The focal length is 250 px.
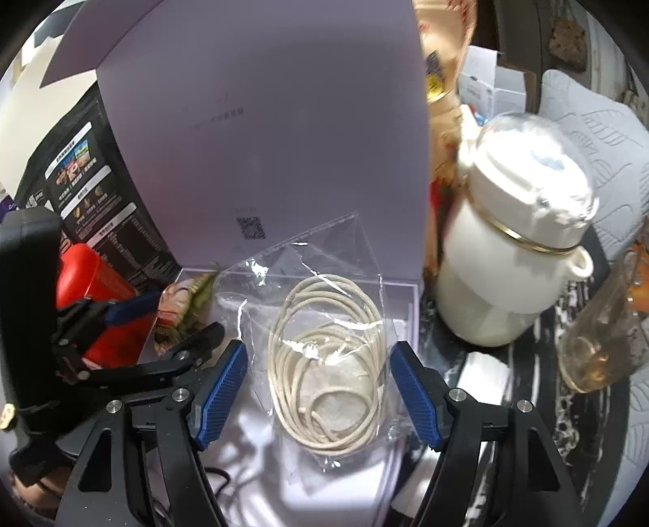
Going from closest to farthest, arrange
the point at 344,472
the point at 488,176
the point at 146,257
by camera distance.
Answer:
the point at 488,176 < the point at 344,472 < the point at 146,257

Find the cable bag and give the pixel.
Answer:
(324, 356)

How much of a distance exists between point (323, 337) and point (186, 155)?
139mm

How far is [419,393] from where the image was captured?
0.078 metres

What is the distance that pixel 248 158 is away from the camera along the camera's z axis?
0.404 feet

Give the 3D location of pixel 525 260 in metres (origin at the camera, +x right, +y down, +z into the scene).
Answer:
(0.100, -0.008, 0.091)

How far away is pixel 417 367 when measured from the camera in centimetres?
9.1

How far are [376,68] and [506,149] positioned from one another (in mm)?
71

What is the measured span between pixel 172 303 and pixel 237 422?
0.375ft

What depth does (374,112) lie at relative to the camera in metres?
0.090

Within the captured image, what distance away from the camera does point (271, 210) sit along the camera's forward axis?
0.147m

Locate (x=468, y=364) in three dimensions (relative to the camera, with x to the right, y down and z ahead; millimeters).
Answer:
(109, 65, 152)

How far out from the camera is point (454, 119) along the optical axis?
97mm

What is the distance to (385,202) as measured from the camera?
0.123m

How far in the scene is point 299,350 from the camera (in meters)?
0.127

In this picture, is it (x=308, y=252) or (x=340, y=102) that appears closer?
(x=340, y=102)

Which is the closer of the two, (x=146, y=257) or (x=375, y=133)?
(x=375, y=133)

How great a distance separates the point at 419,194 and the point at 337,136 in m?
0.049
